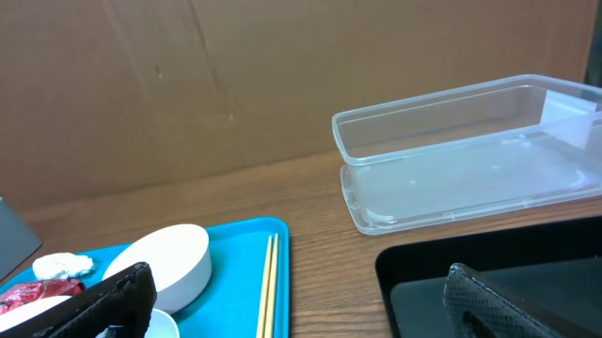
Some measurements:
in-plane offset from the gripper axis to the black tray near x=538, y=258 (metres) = 0.228 right; 0.127 down
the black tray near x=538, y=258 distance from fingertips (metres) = 0.304
